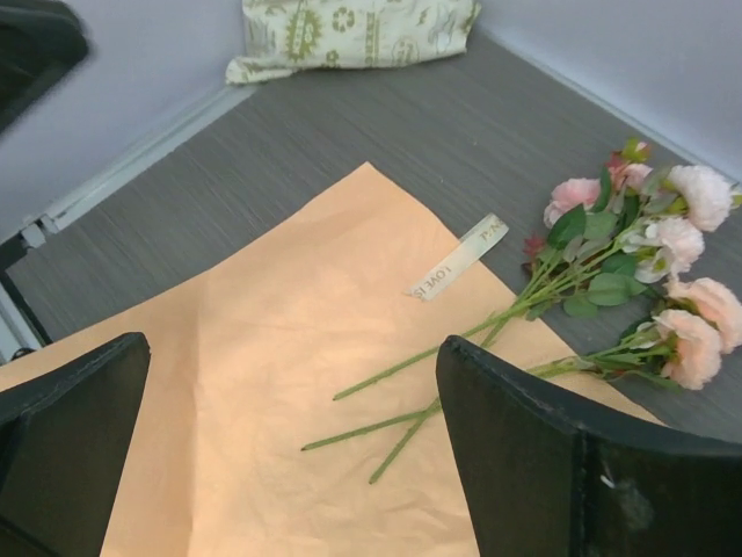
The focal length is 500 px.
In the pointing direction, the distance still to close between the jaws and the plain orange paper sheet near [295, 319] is 244 mm.
